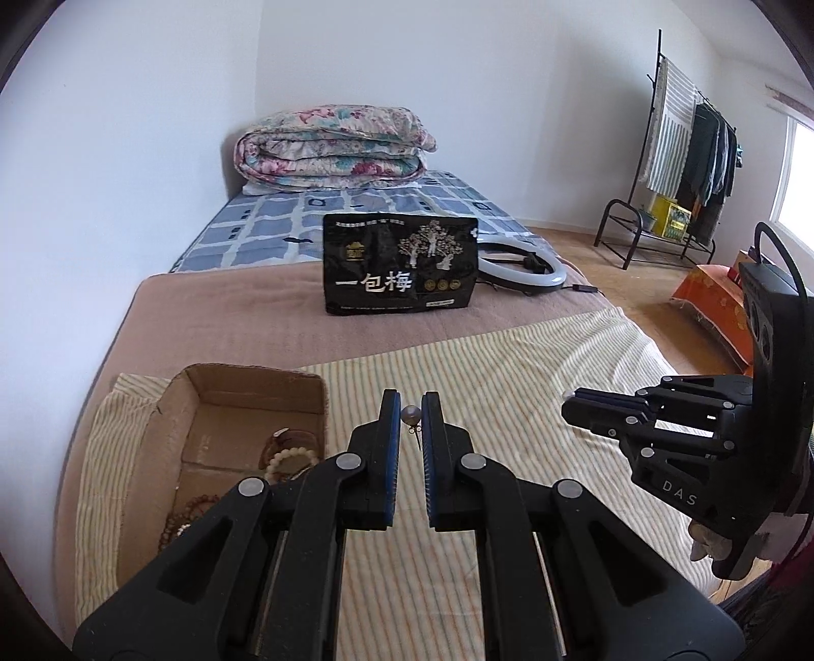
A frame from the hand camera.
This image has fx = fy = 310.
Looking at the image, the black snack bag @ (382, 262) is positioned relative to the cardboard box @ (213, 421) in this vertical direction: up.
If the robot picked up the cardboard box @ (213, 421), it would carry it to the black snack bag @ (382, 262) by moving it to the right in the frame.
the cardboard box @ (213, 421) is the destination; in depth from the camera, the black snack bag @ (382, 262) goes closer
